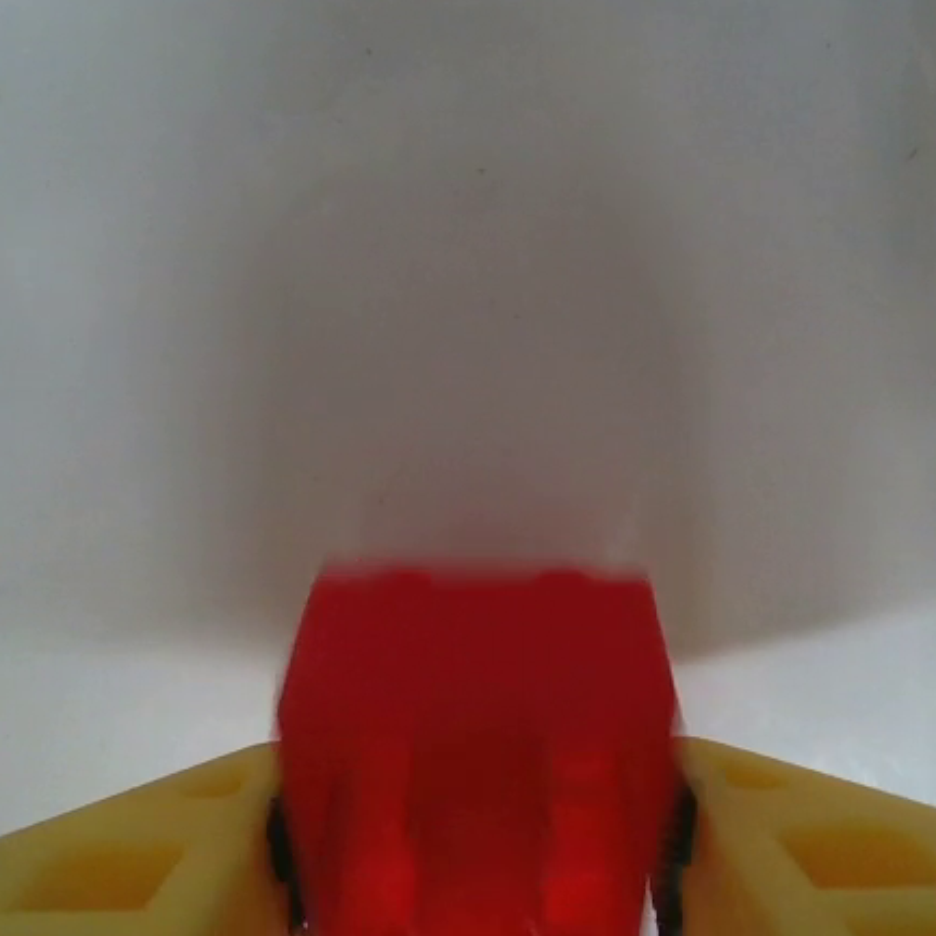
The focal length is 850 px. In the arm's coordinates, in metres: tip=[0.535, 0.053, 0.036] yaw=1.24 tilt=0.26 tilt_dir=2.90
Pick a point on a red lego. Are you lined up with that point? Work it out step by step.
Red lego: at (477, 763)
Going straight down, the gripper lands at: (483, 778)
Error right in the picture ~ 0.000 m
Error up in the picture ~ 0.009 m
Picture right, in the arm's axes = (cos(yaw), sin(yaw)) = (cos(1.24), sin(1.24)) = (0.325, 0.946)
Picture up, in the arm's axes = (-sin(yaw), cos(yaw)) = (-0.946, 0.325)
Move = error right * picture right + error up * picture up = 0.000 * (0.325, 0.946) + 0.009 * (-0.946, 0.325) = (-0.009, 0.003) m
Goal = tip + move = (0.535, 0.053) + (-0.009, 0.003) = (0.526, 0.056) m
Distance to move = sqrt((-0.009)**2 + 0.003**2) = 0.009 m
Lined up (within 0.02 m)? 0.009 < 0.02, so yes
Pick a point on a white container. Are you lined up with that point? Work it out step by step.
White container: at (469, 219)
Going straight down, the gripper lands at: (483, 778)
Error right in the picture ~ -0.001 m
Error up in the picture ~ 0.060 m
Picture right, in the arm's axes = (cos(yaw), sin(yaw)) = (cos(1.24), sin(1.24)) = (0.325, 0.946)
Picture up, in the arm's axes = (-sin(yaw), cos(yaw)) = (-0.946, 0.325)
Move = error right * picture right + error up * picture up = -0.001 * (0.325, 0.946) + 0.060 * (-0.946, 0.325) = (-0.057, 0.019) m
Goal = tip + move = (0.535, 0.053) + (-0.057, 0.019) = (0.478, 0.072) m
Distance to move = sqrt((-0.057)**2 + 0.019**2) = 0.060 m
Lined up (within 0.02 m)? 0.060 >= 0.02, so no
